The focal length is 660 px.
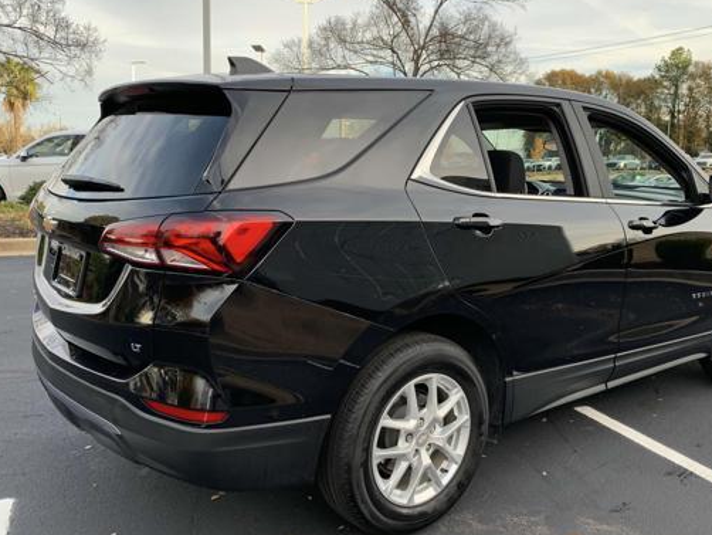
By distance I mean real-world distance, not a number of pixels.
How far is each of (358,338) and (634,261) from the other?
68.1 inches

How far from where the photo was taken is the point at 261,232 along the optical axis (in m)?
2.10

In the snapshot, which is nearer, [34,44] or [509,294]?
[509,294]

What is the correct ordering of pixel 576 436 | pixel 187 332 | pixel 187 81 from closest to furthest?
pixel 187 332
pixel 187 81
pixel 576 436

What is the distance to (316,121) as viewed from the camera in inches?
92.8

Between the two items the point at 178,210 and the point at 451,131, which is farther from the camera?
the point at 451,131

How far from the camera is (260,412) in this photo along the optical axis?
2158mm

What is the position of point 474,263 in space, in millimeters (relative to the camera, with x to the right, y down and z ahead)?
(463, -17, 2564)

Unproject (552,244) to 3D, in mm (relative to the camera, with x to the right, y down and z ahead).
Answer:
(862, -100, 2866)

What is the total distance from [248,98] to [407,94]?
0.65 meters

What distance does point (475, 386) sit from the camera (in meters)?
2.66

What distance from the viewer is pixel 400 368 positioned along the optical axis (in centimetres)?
237

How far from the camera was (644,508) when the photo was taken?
9.20 ft

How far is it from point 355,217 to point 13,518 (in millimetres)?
1899

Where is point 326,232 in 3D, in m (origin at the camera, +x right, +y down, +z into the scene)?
(-0.10, -0.12, 2.21)

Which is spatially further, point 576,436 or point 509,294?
point 576,436

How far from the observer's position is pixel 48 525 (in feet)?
8.90

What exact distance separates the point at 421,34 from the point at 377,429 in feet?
95.4

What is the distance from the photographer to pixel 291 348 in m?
2.15

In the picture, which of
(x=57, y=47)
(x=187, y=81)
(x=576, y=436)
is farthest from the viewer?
(x=57, y=47)

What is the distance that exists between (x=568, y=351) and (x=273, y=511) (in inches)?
59.1

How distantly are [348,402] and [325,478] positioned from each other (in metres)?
0.31

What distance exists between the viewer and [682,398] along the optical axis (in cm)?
408
